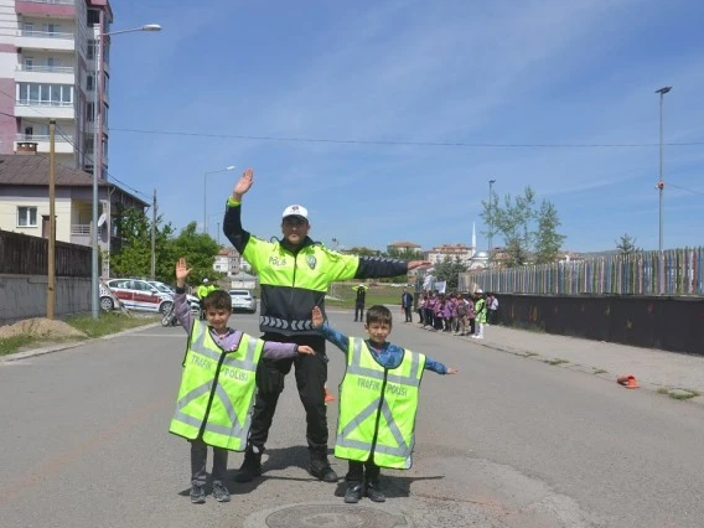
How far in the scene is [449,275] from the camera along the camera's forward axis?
70.9 meters

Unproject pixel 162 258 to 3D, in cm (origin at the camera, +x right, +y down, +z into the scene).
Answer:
(-1294, -37, 5469)

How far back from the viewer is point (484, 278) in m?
39.4

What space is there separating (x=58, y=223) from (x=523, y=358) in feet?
123

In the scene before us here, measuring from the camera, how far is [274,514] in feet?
16.2

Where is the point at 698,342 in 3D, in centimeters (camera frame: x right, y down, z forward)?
(760, 173, 1736)

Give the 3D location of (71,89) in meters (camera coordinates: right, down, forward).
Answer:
(-20.21, -12.53, 57.77)

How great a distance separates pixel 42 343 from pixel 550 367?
473 inches

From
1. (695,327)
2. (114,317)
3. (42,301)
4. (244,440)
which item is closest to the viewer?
(244,440)

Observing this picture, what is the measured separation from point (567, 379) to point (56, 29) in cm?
5397

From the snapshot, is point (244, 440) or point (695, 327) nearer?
point (244, 440)

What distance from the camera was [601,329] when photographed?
23253 mm

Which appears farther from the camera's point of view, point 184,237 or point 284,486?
point 184,237

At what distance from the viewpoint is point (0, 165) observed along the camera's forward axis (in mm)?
48964

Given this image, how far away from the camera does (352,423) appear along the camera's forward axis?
5.37 m

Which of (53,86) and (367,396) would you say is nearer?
(367,396)

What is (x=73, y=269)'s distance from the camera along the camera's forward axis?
30.7m

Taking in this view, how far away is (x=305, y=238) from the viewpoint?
5.84m

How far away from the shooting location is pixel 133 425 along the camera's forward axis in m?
8.12

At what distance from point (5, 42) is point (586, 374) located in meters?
52.8

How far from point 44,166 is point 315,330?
47926mm

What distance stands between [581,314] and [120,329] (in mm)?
15157

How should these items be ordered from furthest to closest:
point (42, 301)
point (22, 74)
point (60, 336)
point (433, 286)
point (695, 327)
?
point (22, 74) → point (433, 286) → point (42, 301) → point (60, 336) → point (695, 327)
